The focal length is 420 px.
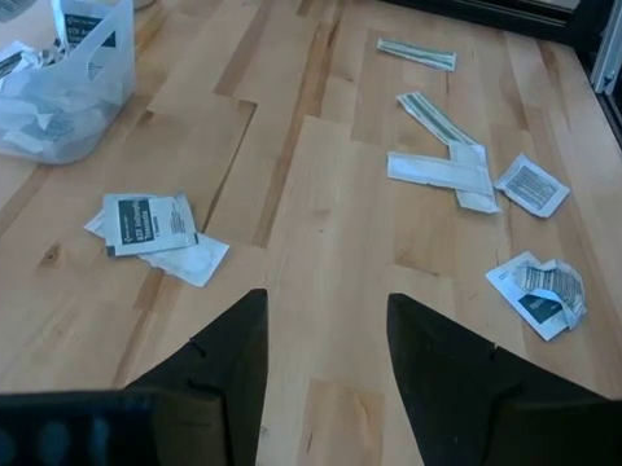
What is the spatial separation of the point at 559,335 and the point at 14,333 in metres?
0.331

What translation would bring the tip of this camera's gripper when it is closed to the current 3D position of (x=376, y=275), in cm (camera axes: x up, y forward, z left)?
(-0.8, 17.6, -3.8)

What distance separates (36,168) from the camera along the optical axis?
291 mm

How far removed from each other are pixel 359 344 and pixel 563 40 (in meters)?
0.542

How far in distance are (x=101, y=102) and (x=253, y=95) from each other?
13.1 centimetres

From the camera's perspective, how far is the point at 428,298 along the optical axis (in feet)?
0.924

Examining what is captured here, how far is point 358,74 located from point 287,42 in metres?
0.087

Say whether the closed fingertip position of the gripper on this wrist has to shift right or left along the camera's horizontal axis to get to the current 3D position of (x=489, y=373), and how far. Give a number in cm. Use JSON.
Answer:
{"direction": "right", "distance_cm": 2.2}

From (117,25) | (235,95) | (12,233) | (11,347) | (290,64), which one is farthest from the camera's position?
(290,64)

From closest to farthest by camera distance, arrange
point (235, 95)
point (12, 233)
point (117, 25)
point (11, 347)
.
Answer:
point (11, 347) → point (12, 233) → point (117, 25) → point (235, 95)

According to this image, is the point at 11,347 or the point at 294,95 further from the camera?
the point at 294,95

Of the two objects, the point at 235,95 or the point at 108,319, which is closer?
the point at 108,319

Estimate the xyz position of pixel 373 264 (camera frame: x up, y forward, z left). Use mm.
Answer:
(-22, 291, -43)

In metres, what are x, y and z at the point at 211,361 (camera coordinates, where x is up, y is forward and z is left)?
(-0.021, 0.068, 0.016)

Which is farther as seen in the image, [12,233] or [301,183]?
[301,183]

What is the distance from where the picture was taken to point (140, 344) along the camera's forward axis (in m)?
0.229

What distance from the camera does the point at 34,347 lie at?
8.56 inches

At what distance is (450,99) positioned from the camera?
436mm

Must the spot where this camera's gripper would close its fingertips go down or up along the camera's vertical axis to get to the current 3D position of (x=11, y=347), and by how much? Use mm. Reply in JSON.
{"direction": "down", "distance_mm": 41}

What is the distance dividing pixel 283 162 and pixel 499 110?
0.249 meters

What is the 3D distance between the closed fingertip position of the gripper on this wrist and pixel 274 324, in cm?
14.8

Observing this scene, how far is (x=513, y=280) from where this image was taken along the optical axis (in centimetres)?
30.0

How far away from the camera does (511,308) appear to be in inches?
11.31

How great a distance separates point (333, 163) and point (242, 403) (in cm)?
28.9

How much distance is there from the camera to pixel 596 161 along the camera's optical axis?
41.2 centimetres

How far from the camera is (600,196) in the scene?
38.0 cm

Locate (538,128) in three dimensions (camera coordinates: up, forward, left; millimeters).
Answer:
(105, 430, -229)
